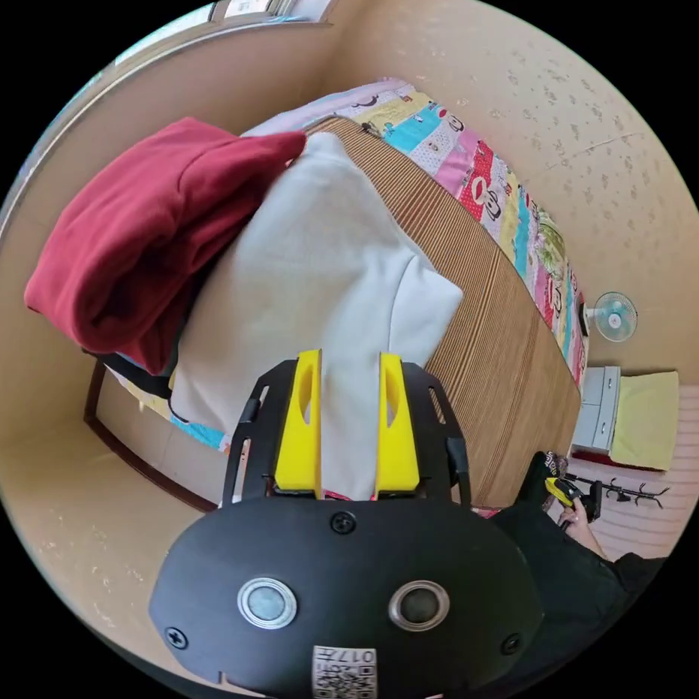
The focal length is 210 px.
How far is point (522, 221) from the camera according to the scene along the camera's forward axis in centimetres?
72.3

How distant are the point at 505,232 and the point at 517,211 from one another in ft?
0.961

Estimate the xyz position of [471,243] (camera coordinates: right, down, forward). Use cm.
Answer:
(38.7, -34.1, 55.9)

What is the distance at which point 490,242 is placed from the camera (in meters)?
0.594

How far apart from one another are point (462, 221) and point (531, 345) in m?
0.559

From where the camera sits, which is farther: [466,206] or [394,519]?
[466,206]

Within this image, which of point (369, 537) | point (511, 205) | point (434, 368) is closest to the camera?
point (369, 537)

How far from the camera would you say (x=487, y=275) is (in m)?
0.573

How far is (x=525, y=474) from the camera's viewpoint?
0.652 m

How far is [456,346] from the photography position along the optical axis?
1.666 ft

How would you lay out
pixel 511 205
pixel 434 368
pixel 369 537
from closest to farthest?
pixel 369 537
pixel 434 368
pixel 511 205

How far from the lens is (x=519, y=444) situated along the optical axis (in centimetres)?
62.1

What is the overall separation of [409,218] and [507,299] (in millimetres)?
449

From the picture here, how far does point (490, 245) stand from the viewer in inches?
23.34

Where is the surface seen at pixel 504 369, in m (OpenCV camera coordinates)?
(0.510, 0.060, 0.584)

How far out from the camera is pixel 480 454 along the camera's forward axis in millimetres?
536

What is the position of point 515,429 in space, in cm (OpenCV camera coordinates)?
(62.3, 29.3, 60.9)

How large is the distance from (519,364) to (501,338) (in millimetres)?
160

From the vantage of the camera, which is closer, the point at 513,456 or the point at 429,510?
the point at 429,510

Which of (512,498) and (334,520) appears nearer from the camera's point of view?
(334,520)

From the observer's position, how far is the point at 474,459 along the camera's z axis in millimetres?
525

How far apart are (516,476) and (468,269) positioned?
86.0 cm

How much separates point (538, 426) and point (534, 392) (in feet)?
0.633
